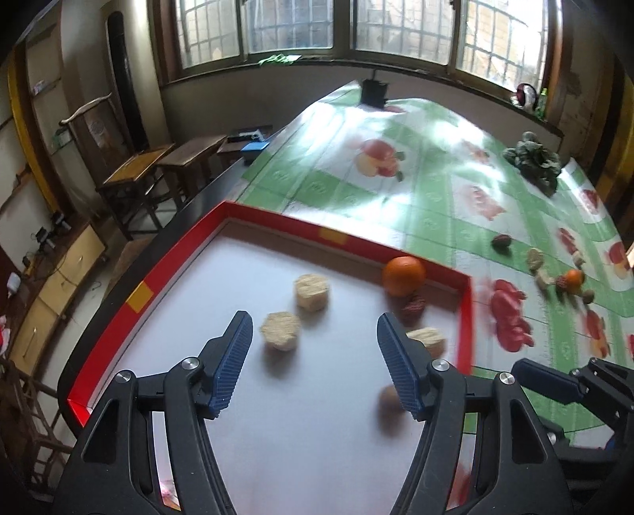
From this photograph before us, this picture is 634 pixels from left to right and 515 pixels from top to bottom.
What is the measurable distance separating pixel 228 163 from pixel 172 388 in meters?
1.234

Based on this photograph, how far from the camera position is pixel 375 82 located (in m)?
0.397

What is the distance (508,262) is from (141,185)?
55.88 inches

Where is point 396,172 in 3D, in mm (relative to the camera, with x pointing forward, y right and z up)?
(332, 122, 127)

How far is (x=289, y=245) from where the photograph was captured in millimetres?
240

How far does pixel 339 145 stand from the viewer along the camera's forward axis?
0.342m

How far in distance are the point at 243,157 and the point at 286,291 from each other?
0.869 feet

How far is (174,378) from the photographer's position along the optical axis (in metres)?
0.065

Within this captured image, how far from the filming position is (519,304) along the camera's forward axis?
0.633 feet

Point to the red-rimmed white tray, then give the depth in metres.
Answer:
(180, 254), 0.209 metres

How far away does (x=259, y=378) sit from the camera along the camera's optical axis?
15.4 centimetres

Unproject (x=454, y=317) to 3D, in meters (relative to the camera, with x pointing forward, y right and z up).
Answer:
(0.187, 0.124, -0.052)

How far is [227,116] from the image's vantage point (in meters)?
1.353

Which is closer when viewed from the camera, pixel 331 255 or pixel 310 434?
pixel 310 434

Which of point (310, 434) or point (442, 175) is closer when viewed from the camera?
point (310, 434)

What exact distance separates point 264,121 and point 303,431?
158.6 centimetres

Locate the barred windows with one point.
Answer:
(400, 23)

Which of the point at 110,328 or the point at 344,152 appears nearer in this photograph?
the point at 110,328

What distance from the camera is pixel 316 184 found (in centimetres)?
30.4
